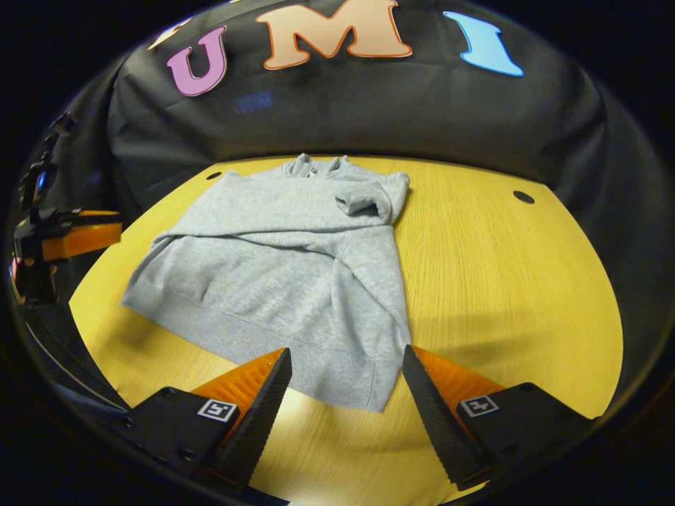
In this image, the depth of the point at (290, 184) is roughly thirty-nine centimetres.
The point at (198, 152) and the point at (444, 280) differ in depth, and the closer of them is the point at (444, 280).
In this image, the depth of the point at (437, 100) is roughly thirty-eight centimetres.
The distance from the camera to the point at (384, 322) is twenty centimetres.
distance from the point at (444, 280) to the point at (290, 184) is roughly thirty-two centimetres
